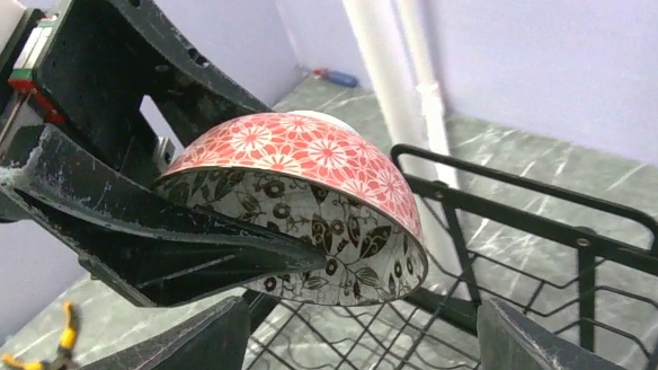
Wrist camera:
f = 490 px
Determine the axial distance between the fingertips and the pink-patterned ceramic bowl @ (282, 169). Reply in plain English. The pink-patterned ceramic bowl is 4.0 centimeters ahead.
how far is the pink-patterned ceramic bowl off the gripper centerline, left or right? Reply in plain English. Roughly 2.7 centimeters left for the pink-patterned ceramic bowl.
